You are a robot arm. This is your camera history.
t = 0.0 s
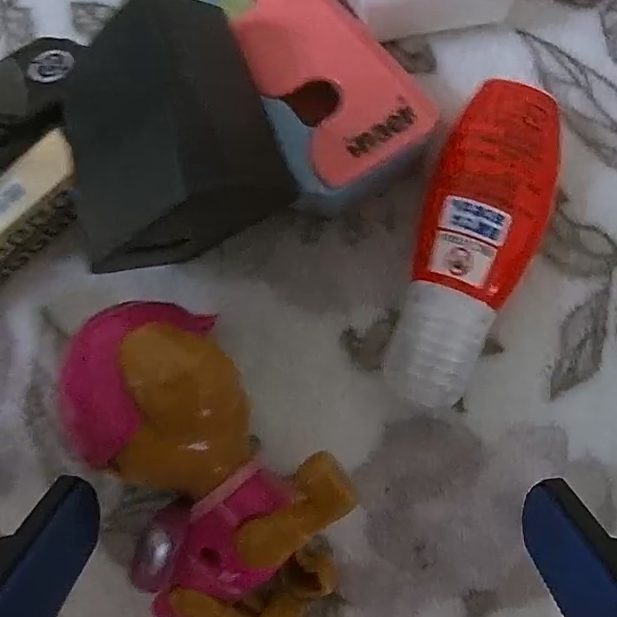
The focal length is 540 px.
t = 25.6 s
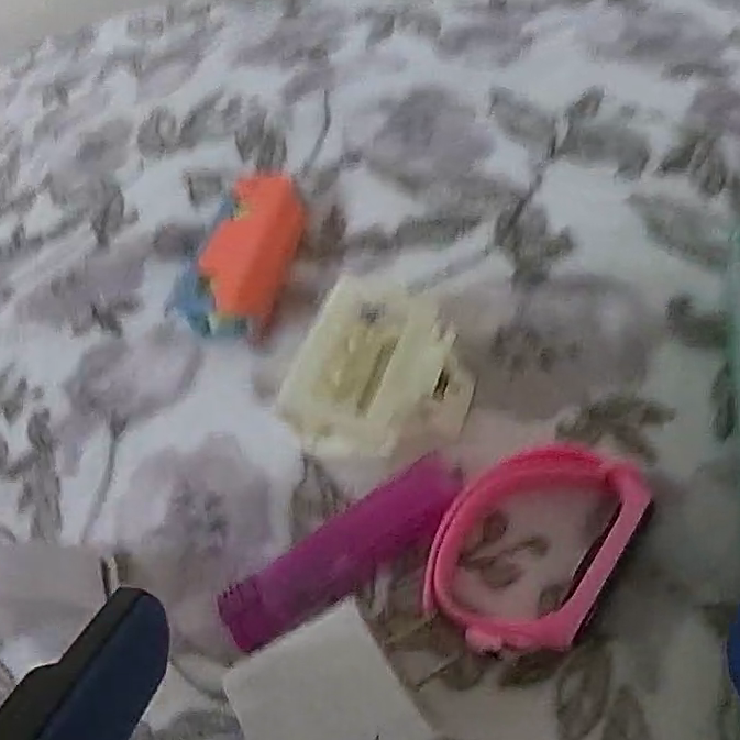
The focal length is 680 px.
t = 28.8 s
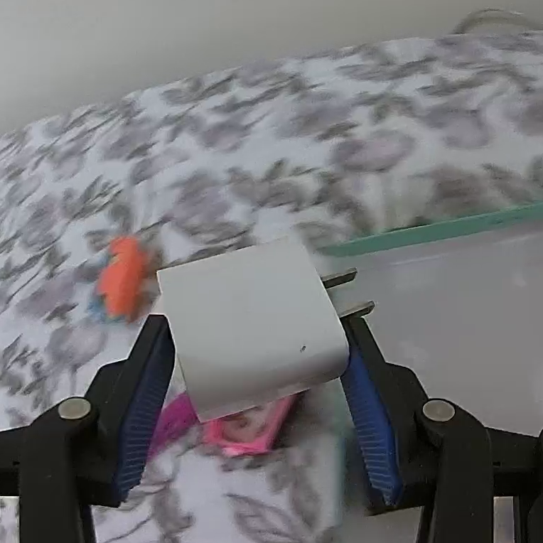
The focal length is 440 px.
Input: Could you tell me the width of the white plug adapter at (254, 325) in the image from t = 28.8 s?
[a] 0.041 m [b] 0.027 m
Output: [a]
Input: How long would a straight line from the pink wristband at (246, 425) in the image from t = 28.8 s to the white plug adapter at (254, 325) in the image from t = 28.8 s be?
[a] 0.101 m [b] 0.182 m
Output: [b]
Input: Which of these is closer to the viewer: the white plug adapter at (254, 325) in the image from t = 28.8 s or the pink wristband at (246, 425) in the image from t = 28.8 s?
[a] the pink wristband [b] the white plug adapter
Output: [b]
